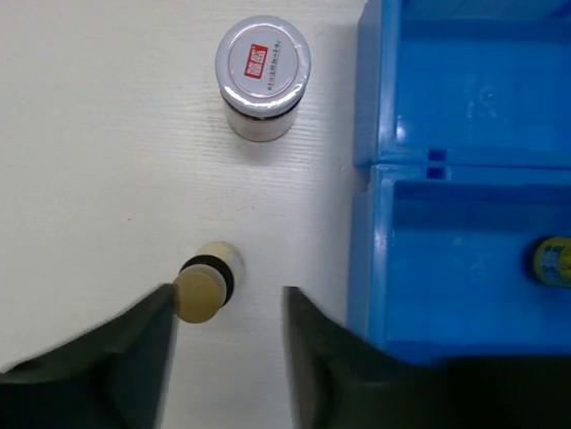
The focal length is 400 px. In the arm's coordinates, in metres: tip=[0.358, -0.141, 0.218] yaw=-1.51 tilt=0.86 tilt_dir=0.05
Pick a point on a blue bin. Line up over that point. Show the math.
Blue bin: pixel (440, 286)
Going straight down, the gripper lands at: (234, 272)
Offset right in the image ≈ 0.179 m
Offset up in the image ≈ -0.020 m
Image right, in the arm's axes = (cos(yaw), sin(yaw)) = (cos(-1.51), sin(-1.51)) = (0.061, -0.998)
Image up, in the arm's axes = (-sin(yaw), cos(yaw)) = (0.998, 0.061)
Move = offset right × image right + offset up × image up = 0.179 × (0.061, -0.998) + (-0.020) × (0.998, 0.061) = (-0.009, -0.180) m
New position = tip + move = (0.358, -0.141) + (-0.009, -0.180) = (0.349, -0.321) m
Length of the move = √((-0.009)² + (-0.180)²) = 0.180 m
Lined up already (within 0.02 m)? 0.180 ≥ 0.02, so no
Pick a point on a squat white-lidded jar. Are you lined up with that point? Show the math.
Squat white-lidded jar: pixel (263, 53)
Going straight down, the gripper lands at: (234, 272)
Offset right in the image ≈ 0.017 m
Offset up in the image ≈ 0.138 m
Image right, in the arm's axes = (cos(yaw), sin(yaw)) = (cos(-1.51), sin(-1.51)) = (0.061, -0.998)
Image up, in the arm's axes = (-sin(yaw), cos(yaw)) = (0.998, 0.061)
Move = offset right × image right + offset up × image up = 0.017 × (0.061, -0.998) + 0.138 × (0.998, 0.061) = (0.139, -0.009) m
New position = tip + move = (0.358, -0.141) + (0.139, -0.009) = (0.497, -0.150) m
Length of the move = √(0.139² + (-0.009)²) = 0.139 m
Lined up (within 0.02 m)? 0.139 ≥ 0.02, so no
